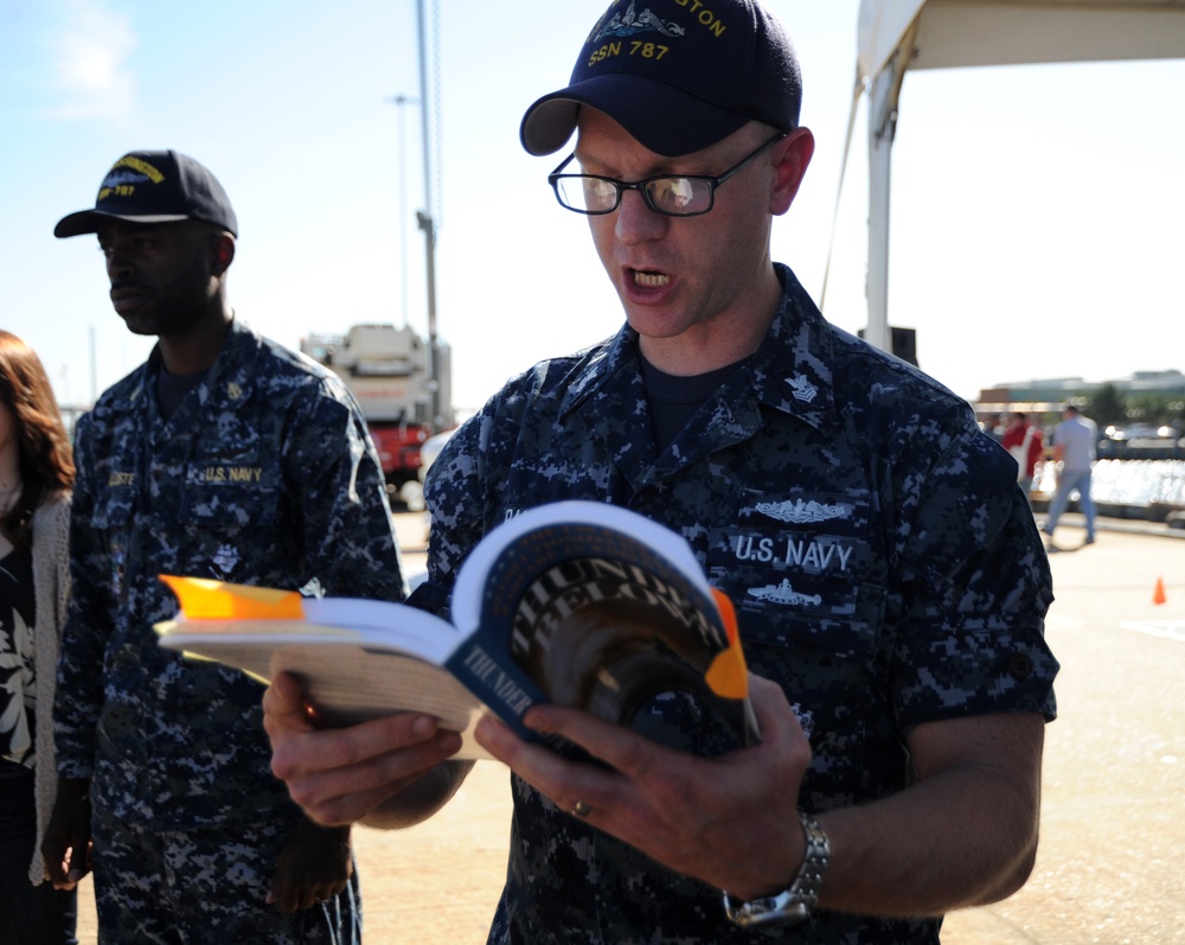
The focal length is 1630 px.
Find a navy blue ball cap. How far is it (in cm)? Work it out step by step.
Pixel: (155, 193)
Endpoints: (58, 222), (222, 186)
Apparent size = sqrt((222 - 58)**2 + (222 - 186)**2) = 168 px
Physical size ~ 24.8 cm
Depth = focal length * physical size / apparent size = 1630 * 24.8 / 168 = 240.6 cm
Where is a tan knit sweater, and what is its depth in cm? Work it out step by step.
Pixel: (46, 649)
Endpoints: (36, 883), (53, 499)
Apparent size = sqrt((53 - 36)**2 + (883 - 499)**2) = 384 px
Physical size ~ 57.8 cm
Depth = focal length * physical size / apparent size = 1630 * 57.8 / 384 = 245.3 cm
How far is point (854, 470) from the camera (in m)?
1.548
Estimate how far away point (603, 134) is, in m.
1.636
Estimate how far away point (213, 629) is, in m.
1.274
